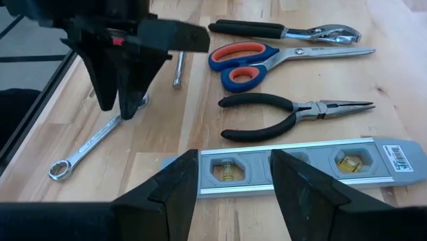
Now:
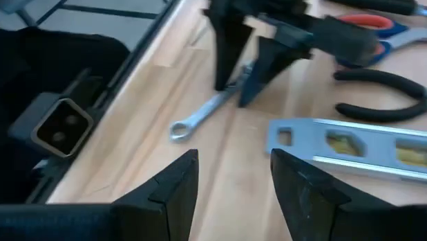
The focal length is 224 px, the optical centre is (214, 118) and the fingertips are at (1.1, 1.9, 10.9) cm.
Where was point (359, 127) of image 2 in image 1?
[240, 151]
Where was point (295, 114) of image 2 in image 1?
[188, 149]
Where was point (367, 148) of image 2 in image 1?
[247, 170]
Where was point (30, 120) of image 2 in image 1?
out of view
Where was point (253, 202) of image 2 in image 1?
out of view
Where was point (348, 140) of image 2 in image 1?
[232, 165]
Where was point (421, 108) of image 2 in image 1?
[292, 121]
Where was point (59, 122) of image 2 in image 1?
out of view
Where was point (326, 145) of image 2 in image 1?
[211, 176]
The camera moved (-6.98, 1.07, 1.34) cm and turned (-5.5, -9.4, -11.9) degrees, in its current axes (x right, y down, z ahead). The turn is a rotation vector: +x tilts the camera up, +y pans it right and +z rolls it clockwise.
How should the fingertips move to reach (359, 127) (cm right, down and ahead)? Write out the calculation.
In image 1: (240, 151)
Lens distortion: small
Without the rotation = (240, 151) rotated by (5.5, 9.4, 11.9) degrees = (272, 139)
Parallax in x = 272 - 359 = -87 px
Pixels from centre = 272 - 214 = 58 px
Depth = (focal length · move right - pixels from centre · move ahead) / parallax = (224 · (-6.98) - 58 · 1.34) / (-87) = (-1563.52 - 77.72) / (-87) = -1641.24 / (-87) = 18.9 cm
Right of the camera = (x - centre x) · depth / focal length = (359 - 214) · 18.9 / 224 = 12.2 cm
Down from the camera = (y - centre y) · depth / focal length = (127 - 118) · 18.9 / 224 = 0.8 cm
Offset = (right, down, depth) - fingertips = (12.2, 0.8, 18.9) - (1.1, 1.9, 10.9) = (11.1, -1.1, 8.0) cm
Would closing now pinch that exact spot? no
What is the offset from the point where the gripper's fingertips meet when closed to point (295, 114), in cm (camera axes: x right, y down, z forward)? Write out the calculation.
In image 1: (188, 149)
Lens distortion: small
Without the rotation = (188, 149) rotated by (5.5, 9.4, 11.9) degrees = (221, 125)
Parallax in x = 221 - 295 = -74 px
Pixels from centre = 221 - 214 = 7 px
Depth = (focal length · move right - pixels from centre · move ahead) / parallax = (224 · (-6.98) - 7 · 1.34) / (-74) = (-1563.52 - 9.38) / (-74) = -1572.9 / (-74) = 21.3 cm
Right of the camera = (x - centre x) · depth / focal length = (295 - 214) · 21.3 / 224 = 7.7 cm
Down from the camera = (y - centre y) · depth / focal length = (114 - 118) · 21.3 / 224 = -0.4 cm
Offset = (right, down, depth) - fingertips = (7.7, -0.4, 21.3) - (1.1, 1.9, 10.9) = (6.6, -2.3, 10.4) cm
Would closing now pinch that exact spot? no
